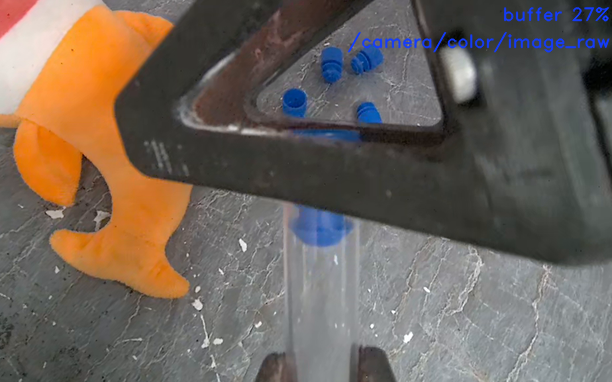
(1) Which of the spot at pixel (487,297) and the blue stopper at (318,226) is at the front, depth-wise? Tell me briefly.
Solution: Going with the blue stopper at (318,226).
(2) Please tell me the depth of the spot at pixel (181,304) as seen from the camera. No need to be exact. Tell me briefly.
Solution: Approximately 25 cm.
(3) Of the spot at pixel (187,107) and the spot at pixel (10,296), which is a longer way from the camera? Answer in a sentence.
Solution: The spot at pixel (10,296) is more distant.
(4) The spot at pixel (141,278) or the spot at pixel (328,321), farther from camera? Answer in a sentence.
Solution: The spot at pixel (141,278) lies farther out.
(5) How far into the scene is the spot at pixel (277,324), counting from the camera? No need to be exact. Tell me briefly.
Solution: About 25 cm.
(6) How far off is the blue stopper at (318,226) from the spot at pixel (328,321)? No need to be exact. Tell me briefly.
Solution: 2 cm
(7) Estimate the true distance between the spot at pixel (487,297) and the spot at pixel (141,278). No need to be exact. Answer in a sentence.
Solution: My estimate is 19 cm.
